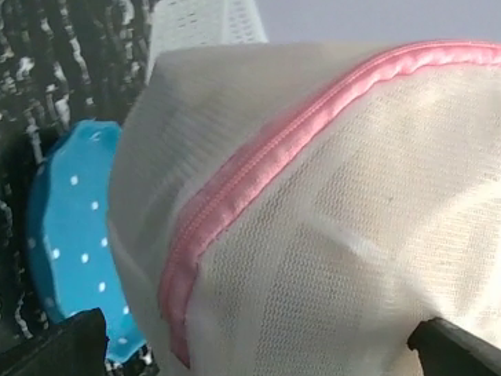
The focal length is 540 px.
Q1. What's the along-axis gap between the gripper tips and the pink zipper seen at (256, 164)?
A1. 1 cm ahead.

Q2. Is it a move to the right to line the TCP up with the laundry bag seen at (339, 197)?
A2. Yep.

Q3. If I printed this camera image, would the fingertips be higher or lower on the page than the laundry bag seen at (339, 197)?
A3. In the camera image, the fingertips appear lower than the laundry bag seen at (339, 197).

